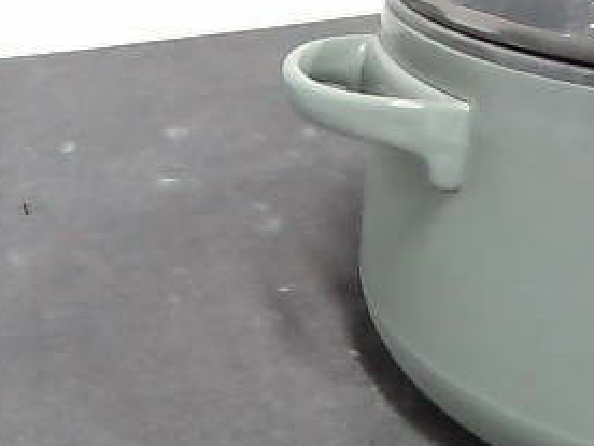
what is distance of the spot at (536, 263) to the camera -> about 268 millimeters
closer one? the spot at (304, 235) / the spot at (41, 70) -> the spot at (304, 235)
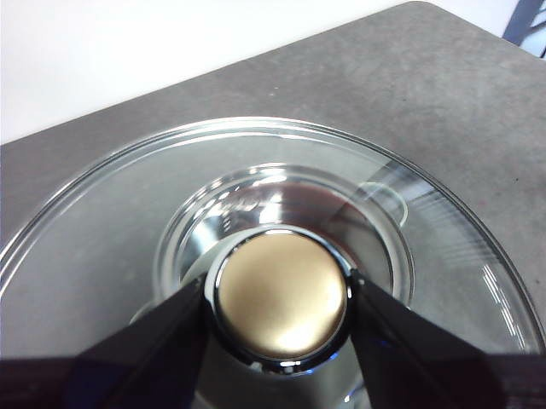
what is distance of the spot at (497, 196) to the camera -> about 604 millimeters
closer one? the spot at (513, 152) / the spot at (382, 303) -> the spot at (382, 303)
